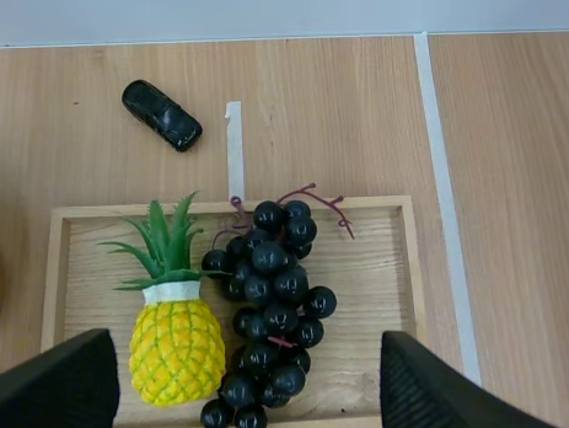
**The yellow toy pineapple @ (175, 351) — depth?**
Maybe 28 cm.

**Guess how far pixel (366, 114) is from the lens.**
Close to 39 cm.

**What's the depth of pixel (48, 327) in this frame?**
The camera is 33 cm from pixel (48, 327).

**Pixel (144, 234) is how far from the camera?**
I'd estimate 31 cm.

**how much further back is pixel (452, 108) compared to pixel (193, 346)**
About 11 cm further away.

